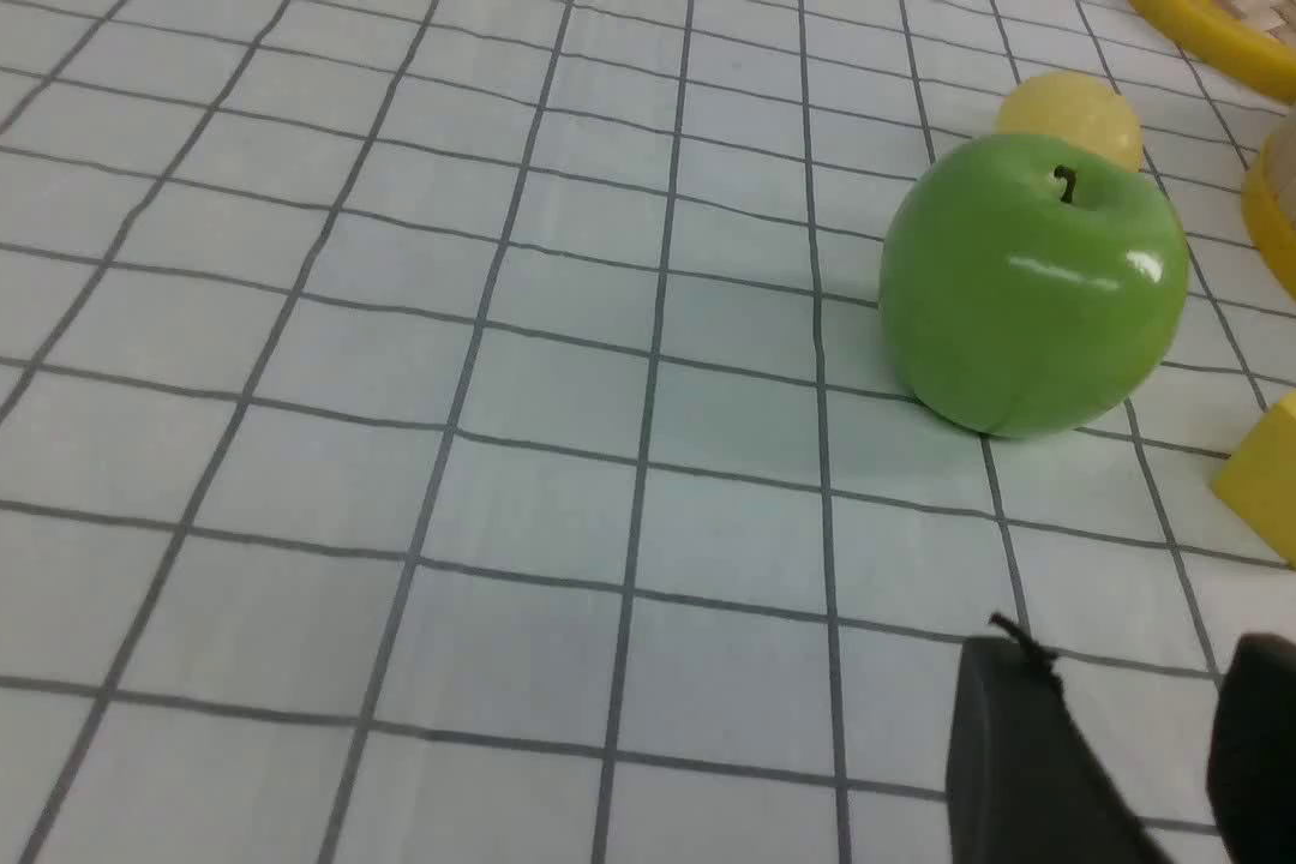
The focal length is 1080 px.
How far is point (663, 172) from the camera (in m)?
0.367
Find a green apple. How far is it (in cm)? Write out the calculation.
Pixel: (1036, 247)
Edge pixels: (890, 230), (1166, 350)
Apparent size = sqrt((1166 - 890)^2 + (350 - 230)^2) = 301 px
Real size ≈ 7.7 cm
Depth = focal length * real size / apparent size = 1080 * 7.7 / 301 = 27.6 cm
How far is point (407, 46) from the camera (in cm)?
38.6
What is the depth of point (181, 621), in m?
0.221
